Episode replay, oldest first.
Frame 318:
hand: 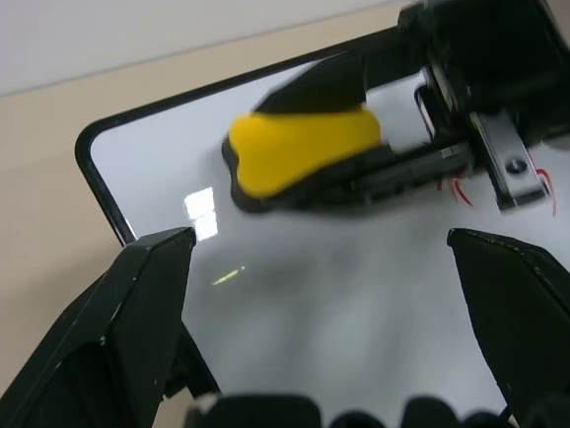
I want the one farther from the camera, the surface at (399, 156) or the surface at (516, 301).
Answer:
surface at (399, 156)
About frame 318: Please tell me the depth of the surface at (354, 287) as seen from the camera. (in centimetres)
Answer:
14.5
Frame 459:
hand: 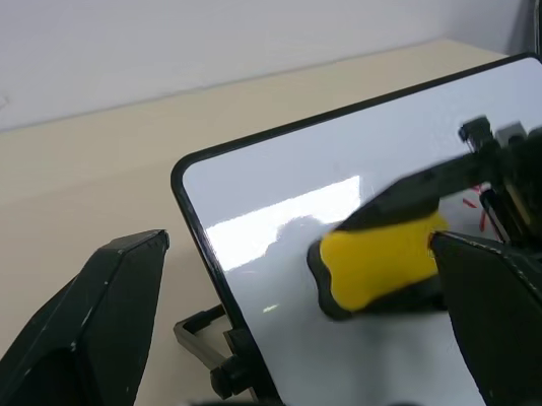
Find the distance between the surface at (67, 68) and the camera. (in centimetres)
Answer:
41.7
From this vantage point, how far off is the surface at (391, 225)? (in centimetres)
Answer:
15.7
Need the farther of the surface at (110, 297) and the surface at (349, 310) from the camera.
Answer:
surface at (349, 310)
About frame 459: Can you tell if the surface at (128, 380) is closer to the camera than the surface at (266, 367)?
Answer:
yes
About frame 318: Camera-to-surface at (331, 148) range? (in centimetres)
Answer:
13.9
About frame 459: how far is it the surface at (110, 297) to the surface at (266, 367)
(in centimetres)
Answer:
9.1
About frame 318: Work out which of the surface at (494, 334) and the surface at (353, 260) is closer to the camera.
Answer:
surface at (494, 334)
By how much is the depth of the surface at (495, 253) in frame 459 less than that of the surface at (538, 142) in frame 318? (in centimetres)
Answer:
5.5
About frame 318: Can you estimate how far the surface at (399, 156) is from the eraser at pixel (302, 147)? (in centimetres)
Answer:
3.4
